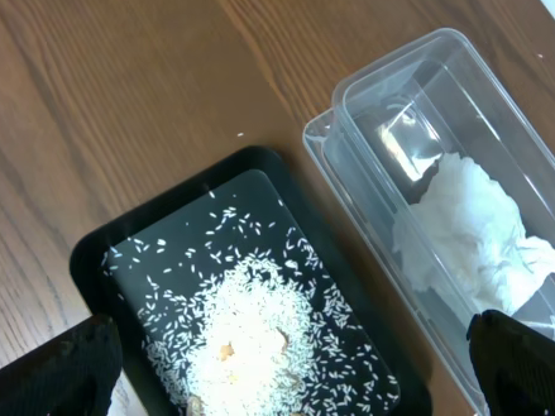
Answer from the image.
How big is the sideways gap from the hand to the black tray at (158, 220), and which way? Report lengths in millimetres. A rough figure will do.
About 116 millimetres to the left.
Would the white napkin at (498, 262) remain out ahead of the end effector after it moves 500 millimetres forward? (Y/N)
N
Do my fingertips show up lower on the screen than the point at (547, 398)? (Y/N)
N.
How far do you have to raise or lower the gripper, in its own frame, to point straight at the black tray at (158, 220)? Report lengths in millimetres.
In the gripper's frame, the vertical correction needed to align with the black tray at (158, 220) is 109 millimetres down.
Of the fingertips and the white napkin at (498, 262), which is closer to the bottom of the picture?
The fingertips are nearer the bottom of the picture than the white napkin at (498, 262).
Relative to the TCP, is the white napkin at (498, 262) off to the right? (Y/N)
Y
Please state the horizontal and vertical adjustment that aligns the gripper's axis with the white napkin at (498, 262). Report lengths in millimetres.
It's 185 millimetres to the right and 148 millimetres down in the gripper's frame.
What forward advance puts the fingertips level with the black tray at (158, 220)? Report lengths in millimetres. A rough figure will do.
Roughly 237 millimetres ahead of the tips.
